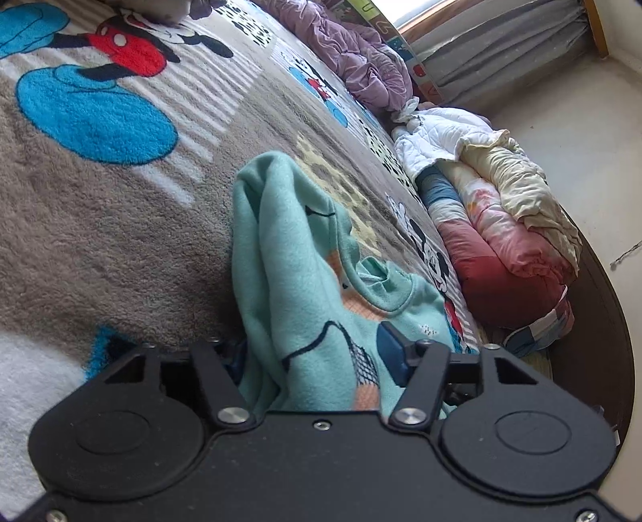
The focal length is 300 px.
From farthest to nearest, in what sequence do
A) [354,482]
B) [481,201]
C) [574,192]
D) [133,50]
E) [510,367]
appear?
[574,192], [481,201], [133,50], [510,367], [354,482]

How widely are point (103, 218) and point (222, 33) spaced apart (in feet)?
1.31

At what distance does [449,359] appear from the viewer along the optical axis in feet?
0.28

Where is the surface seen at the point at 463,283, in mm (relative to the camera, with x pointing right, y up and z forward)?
(344, -62, 667)

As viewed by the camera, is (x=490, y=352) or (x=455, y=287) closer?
(x=490, y=352)

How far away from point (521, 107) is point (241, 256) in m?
2.10

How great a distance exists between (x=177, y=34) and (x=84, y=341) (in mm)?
318

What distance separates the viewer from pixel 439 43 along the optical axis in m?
1.27

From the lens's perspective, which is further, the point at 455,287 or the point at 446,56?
the point at 446,56

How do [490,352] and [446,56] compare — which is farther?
[446,56]

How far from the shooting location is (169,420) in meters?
0.05

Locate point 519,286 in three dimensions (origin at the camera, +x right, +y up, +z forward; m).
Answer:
(0.499, -0.074, 0.636)

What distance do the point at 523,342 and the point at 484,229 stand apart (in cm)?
33.4

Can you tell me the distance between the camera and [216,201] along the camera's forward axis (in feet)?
0.54

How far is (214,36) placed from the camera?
0.30 m

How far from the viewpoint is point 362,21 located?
46.56 inches

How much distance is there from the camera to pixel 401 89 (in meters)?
1.21

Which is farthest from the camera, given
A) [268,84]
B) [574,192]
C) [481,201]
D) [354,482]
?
[574,192]

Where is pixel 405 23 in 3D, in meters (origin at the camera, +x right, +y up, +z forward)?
(0.471, 1.326, 1.257)

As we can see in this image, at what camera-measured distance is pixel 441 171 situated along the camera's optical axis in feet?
2.92

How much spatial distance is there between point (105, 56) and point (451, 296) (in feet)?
2.09

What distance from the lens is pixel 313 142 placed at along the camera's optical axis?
359mm

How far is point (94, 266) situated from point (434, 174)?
95.2cm
